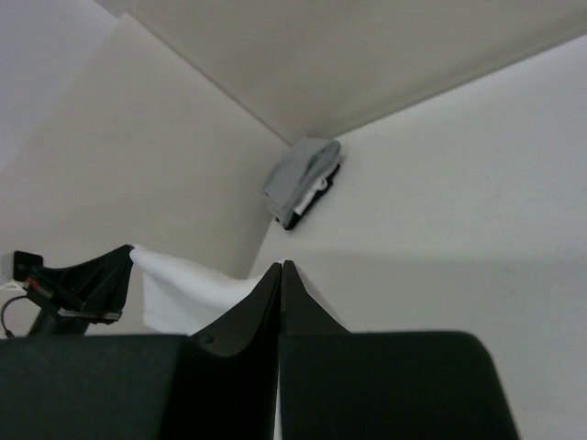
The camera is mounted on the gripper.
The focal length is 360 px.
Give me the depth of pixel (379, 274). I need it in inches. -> 23.0 inches
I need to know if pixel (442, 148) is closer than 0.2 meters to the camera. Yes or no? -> no
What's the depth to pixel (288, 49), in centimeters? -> 78.6 centimeters
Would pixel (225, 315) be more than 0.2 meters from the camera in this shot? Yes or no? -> no
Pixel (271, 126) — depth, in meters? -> 1.076 meters
